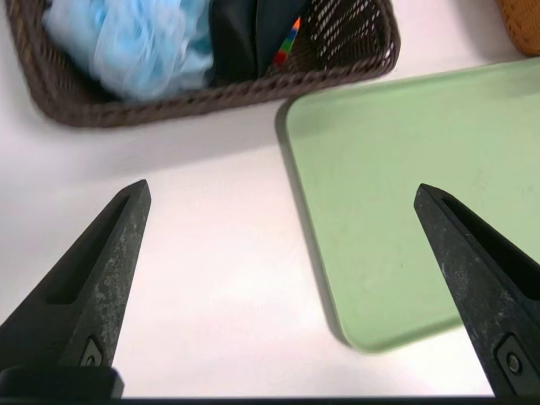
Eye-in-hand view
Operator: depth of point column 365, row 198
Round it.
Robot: about 39 centimetres
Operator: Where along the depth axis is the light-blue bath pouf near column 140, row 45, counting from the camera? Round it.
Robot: about 27 centimetres
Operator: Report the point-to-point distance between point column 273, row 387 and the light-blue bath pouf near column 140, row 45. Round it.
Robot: about 31 centimetres
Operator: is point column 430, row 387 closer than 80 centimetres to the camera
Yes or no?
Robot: yes
